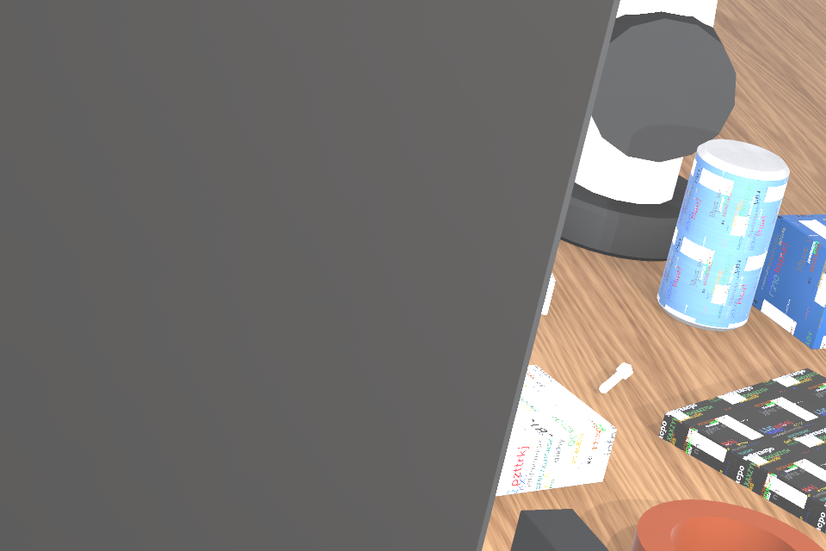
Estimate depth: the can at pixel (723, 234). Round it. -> about 1.6 m
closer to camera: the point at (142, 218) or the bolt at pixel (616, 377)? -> the point at (142, 218)
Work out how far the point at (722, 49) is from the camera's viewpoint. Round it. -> about 1.7 m
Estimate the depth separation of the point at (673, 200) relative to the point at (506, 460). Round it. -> about 0.4 m
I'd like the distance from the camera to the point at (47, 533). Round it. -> about 0.9 m
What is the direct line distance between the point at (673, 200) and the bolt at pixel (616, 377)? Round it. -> about 0.3 m
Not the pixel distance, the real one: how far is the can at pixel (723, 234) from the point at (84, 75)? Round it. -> about 0.8 m
